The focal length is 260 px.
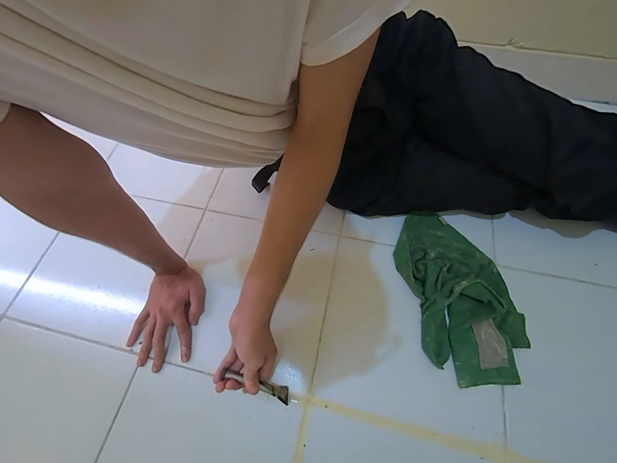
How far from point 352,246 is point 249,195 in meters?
0.248

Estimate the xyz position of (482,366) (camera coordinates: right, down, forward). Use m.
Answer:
(0.273, 0.213, 0.411)

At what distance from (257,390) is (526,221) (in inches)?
23.38

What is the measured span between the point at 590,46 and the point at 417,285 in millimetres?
606

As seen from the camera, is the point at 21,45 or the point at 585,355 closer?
the point at 21,45

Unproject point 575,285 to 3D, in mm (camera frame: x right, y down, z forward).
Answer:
(542, 109, 530)

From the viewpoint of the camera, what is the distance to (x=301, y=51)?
22.1cm

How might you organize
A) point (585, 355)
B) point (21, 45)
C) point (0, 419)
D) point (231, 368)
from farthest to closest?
point (585, 355), point (0, 419), point (231, 368), point (21, 45)

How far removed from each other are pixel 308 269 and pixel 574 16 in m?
0.667

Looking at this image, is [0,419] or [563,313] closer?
[0,419]

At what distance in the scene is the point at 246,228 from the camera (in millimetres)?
555

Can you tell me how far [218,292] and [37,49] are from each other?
421 millimetres

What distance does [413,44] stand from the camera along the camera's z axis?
388 millimetres

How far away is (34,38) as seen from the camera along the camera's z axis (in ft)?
0.452

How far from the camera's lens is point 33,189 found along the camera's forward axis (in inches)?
8.77

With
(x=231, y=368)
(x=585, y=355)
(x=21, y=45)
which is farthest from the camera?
(x=585, y=355)

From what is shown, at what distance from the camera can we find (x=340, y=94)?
265 mm

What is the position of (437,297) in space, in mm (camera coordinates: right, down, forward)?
(221, 112, 447)

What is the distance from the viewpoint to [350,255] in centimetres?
52.2

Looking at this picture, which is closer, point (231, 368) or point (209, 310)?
point (231, 368)

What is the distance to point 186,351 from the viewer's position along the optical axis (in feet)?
1.476

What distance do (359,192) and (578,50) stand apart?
0.579 m

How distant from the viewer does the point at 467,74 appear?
0.388 meters
